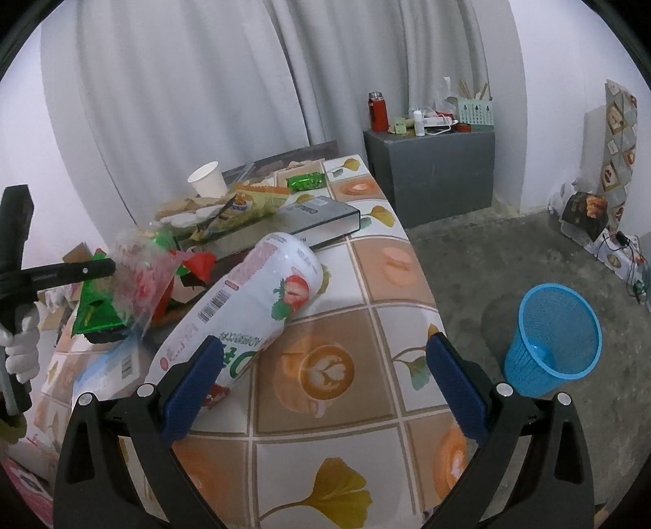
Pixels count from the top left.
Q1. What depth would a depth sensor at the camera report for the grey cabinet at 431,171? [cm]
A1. 92.2 cm

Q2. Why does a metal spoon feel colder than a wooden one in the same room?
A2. Metal conducts heat away from your hand faster than wood does.

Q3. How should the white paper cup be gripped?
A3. Gently, without crushing it

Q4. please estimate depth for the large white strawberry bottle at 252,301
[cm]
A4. 16.3 cm

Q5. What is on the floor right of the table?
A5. A blue mesh basket

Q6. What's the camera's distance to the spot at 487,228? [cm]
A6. 92.1 cm

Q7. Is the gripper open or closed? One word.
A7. Open

